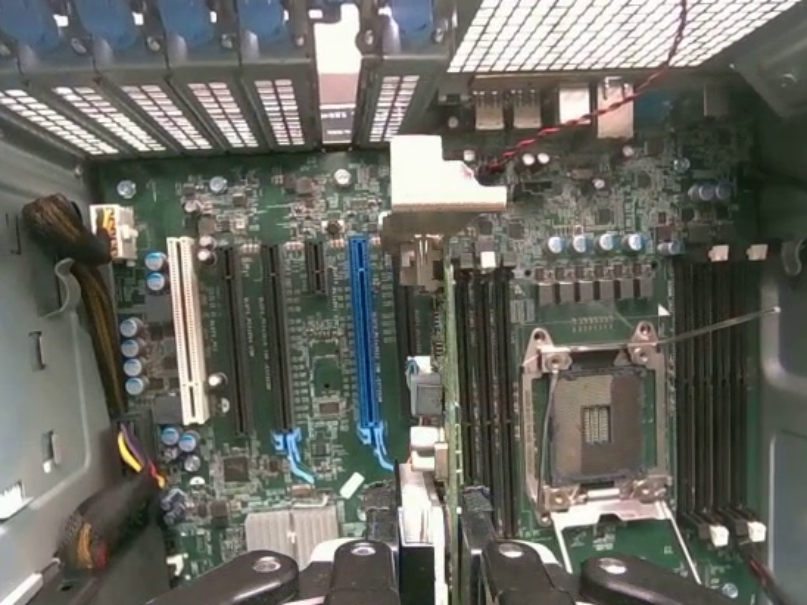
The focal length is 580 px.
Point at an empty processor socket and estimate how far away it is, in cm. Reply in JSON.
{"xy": [594, 414], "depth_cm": 29.5}
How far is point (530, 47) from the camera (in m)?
0.219
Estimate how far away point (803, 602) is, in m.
0.286
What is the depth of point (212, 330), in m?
0.273
